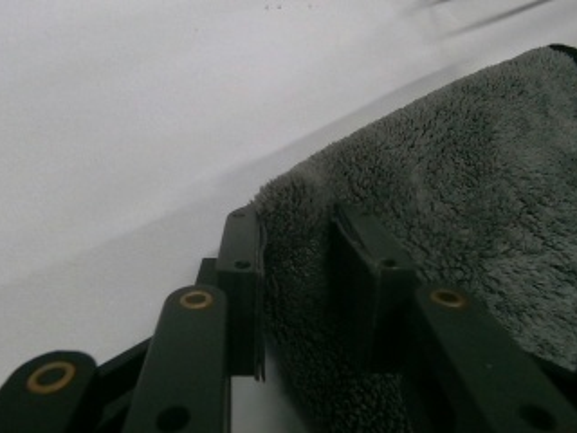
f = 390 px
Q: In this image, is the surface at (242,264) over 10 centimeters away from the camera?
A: No.
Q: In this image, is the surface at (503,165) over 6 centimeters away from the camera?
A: Yes.
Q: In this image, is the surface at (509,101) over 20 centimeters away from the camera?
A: No.
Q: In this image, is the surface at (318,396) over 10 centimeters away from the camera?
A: No.
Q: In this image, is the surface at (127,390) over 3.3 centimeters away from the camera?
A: Yes.
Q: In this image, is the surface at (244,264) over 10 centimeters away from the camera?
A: No.
